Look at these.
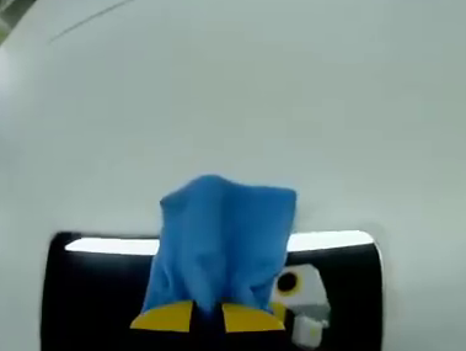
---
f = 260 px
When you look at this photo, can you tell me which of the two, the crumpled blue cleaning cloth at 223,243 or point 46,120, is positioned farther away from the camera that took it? Point 46,120
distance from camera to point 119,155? 19.0 cm
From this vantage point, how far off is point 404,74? 16.7 cm
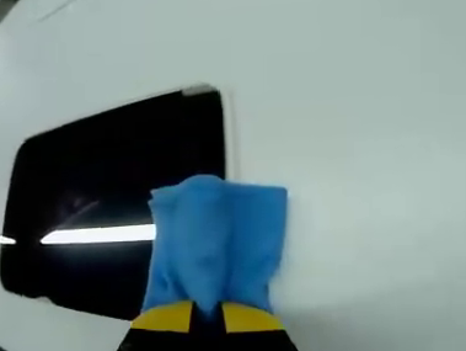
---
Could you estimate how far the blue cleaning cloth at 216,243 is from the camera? 11.1 cm
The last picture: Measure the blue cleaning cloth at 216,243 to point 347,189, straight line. 8.4 cm
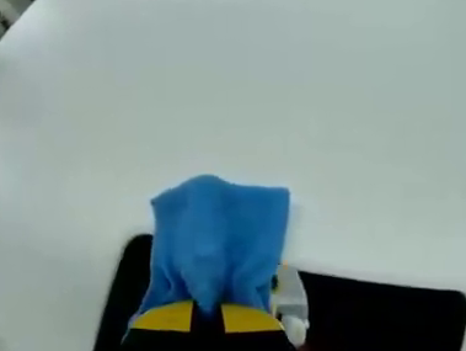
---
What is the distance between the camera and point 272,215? 12.6 cm
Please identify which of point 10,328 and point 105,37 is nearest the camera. Point 10,328
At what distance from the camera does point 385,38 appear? 20.1 cm
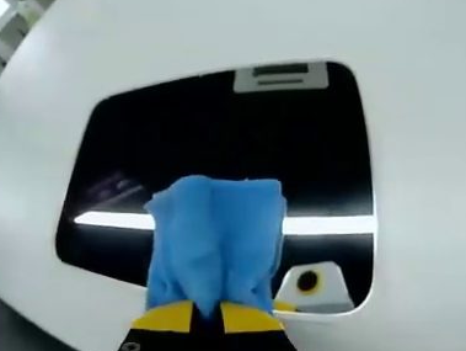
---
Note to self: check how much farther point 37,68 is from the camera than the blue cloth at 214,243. 26.0 cm
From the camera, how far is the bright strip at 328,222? 12.7 cm
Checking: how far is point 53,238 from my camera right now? 18.4 cm
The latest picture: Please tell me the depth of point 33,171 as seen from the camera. 23.2 cm
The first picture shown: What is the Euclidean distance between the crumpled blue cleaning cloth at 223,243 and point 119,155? 12.1 cm
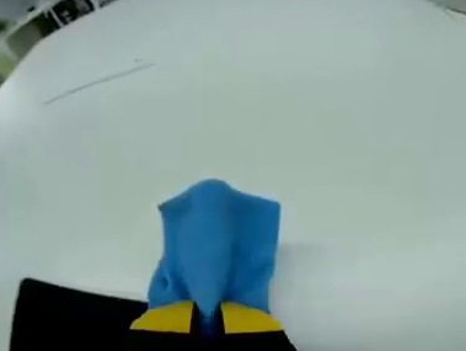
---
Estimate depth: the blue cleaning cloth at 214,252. 10.7 cm
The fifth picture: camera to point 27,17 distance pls 243.6 cm
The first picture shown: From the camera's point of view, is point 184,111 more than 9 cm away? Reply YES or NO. YES
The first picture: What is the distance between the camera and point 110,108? 21.5 cm
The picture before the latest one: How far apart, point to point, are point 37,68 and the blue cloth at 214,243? 51.1 cm
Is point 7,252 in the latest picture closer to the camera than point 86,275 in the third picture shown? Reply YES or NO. NO
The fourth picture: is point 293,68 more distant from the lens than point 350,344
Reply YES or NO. YES
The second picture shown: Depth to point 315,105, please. 16.6 cm
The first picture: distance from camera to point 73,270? 15.3 cm
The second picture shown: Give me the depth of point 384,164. 14.4 cm
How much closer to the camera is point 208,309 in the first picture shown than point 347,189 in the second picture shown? 4.4 cm
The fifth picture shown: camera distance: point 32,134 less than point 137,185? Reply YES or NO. NO
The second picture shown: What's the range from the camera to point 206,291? 10.3 cm
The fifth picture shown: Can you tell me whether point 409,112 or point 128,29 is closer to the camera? Point 409,112
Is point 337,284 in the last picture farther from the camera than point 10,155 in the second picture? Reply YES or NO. NO
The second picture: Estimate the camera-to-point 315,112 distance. 16.5 cm
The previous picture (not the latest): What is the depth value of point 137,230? 15.8 cm
